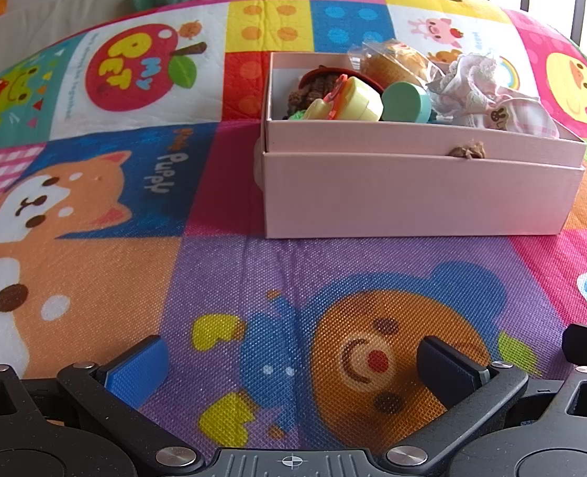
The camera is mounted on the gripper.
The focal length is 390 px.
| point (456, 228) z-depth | 0.208 m. |
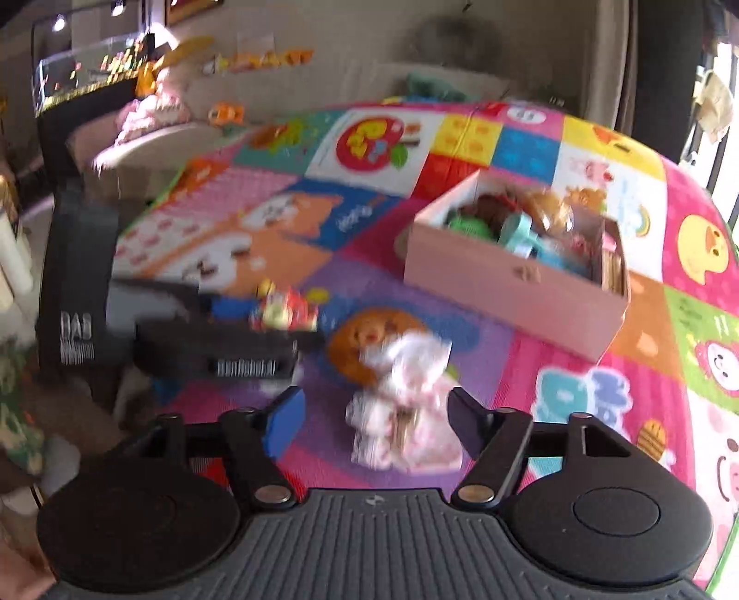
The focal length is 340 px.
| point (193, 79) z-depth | 1.427 m. |
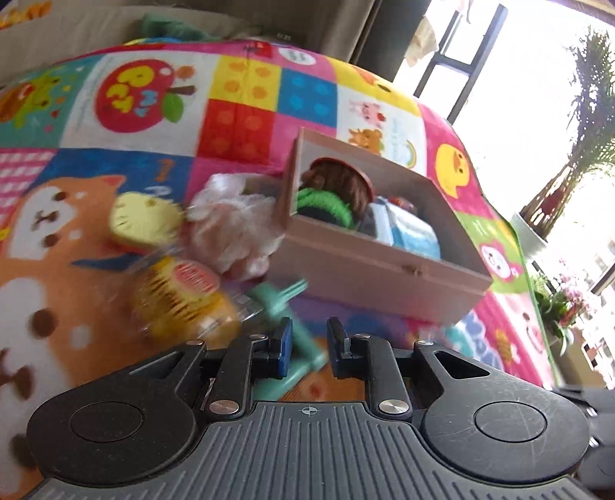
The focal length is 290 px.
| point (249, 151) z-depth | 0.356 m. |
